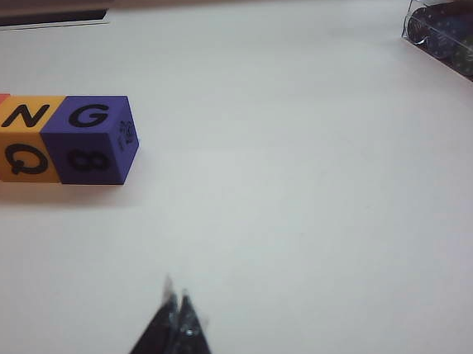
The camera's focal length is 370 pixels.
Question: Would the hand remain short of the yellow block at column 8, row 135 following a 30 cm forward move along its axis?
Answer: No.

Question: Can you tell me the distance from the gripper's fingers to the blue block at column 89, row 135? No need to be exact.
Answer: 20 cm in a straight line.

Question: Sideways move to line up with the yellow block at column 8, row 135, please. No need to be exact.
Answer: 14 cm left.

